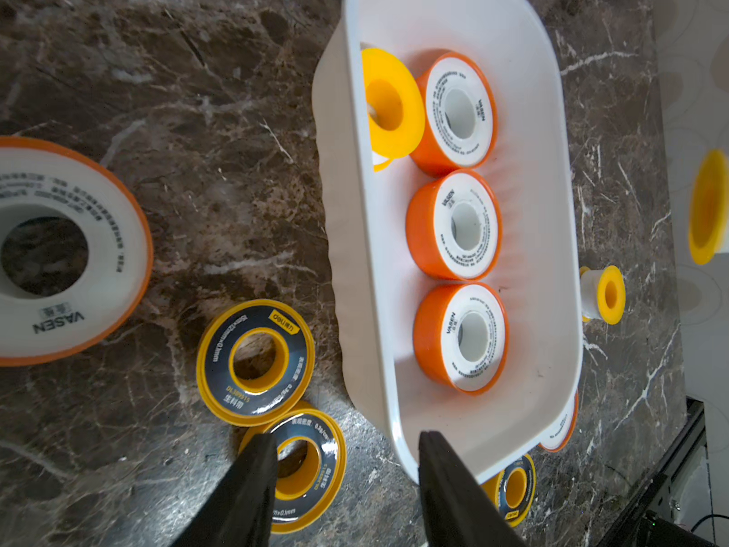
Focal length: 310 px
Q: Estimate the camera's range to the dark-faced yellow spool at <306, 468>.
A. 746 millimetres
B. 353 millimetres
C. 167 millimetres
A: C.
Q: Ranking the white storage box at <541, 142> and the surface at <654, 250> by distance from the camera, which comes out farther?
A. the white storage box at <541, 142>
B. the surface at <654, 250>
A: B.
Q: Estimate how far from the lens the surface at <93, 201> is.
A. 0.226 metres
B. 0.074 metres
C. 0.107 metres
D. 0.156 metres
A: C.
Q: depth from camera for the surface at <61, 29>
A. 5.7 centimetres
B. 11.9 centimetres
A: B.
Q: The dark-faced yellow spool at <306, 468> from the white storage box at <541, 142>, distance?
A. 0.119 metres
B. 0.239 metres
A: B.
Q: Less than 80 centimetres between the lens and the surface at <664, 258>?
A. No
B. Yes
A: B.
